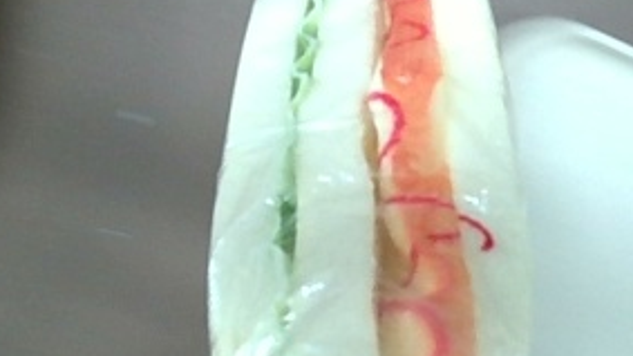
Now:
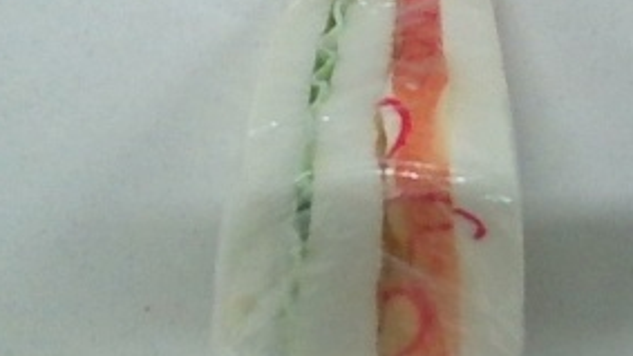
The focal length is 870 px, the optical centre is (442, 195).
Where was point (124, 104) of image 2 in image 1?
out of view
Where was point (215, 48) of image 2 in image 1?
out of view
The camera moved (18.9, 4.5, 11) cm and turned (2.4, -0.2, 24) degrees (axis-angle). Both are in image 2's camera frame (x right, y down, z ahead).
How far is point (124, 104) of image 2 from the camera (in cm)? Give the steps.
Same point in image 1: out of view, so can't triangulate
Estimated depth ≈ 21.2 cm
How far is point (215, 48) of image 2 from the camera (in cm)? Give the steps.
Same point in image 1: out of view, so can't triangulate
Estimated depth ≈ 21.2 cm
